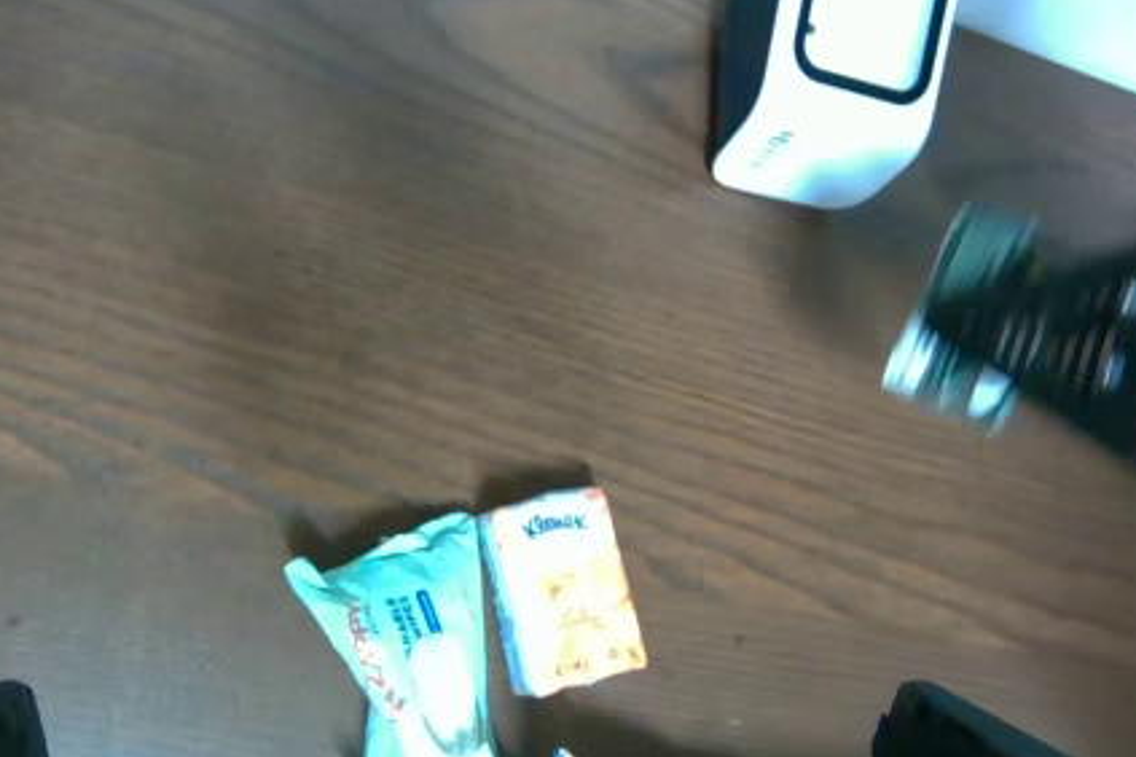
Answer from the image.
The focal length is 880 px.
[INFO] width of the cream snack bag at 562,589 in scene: 53 mm
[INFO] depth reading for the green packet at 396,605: 315 mm
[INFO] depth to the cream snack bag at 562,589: 337 mm
